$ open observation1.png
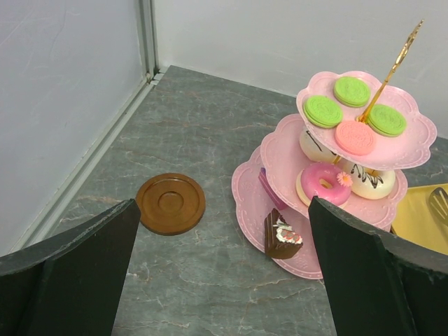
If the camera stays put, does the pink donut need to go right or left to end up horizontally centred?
left
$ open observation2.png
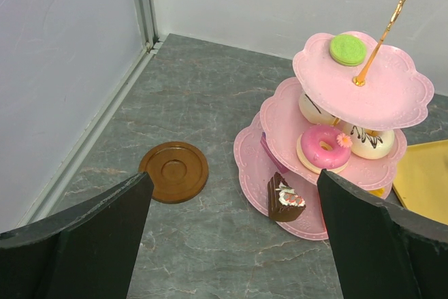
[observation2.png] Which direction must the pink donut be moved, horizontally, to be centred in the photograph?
left
